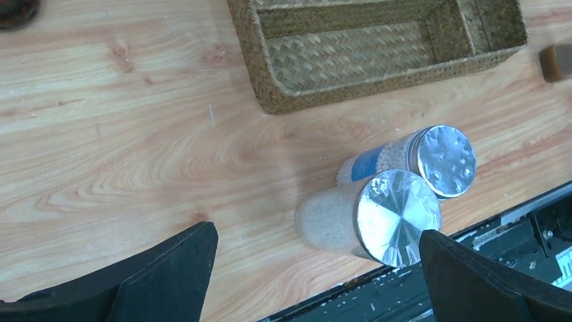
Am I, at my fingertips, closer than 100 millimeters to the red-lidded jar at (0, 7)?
no
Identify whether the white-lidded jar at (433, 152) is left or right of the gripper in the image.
right
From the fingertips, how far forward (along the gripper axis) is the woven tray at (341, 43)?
~318 millimeters
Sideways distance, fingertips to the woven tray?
23 millimeters right
